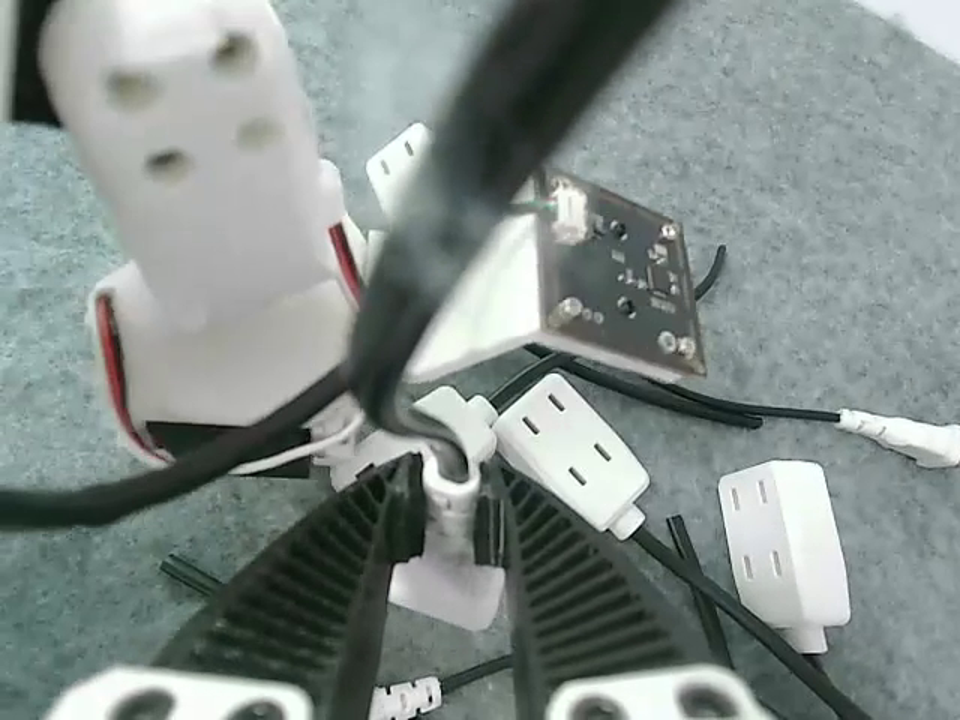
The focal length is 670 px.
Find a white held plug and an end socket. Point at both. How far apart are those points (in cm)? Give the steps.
White held plug: pixel (450, 503), depth ≈ 12.2 cm
End socket: pixel (776, 549), depth ≈ 21.0 cm
Difference across the image ≈ 10.1 cm
Depth difference = 21.0 - 12.2 = 8.8 cm
Total distance = √(difference across the image² + depth difference²) = √(10.1² + 8.8²) = 13.4 cm
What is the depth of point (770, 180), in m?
0.303
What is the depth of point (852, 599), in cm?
23.0
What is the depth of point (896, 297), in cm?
28.5
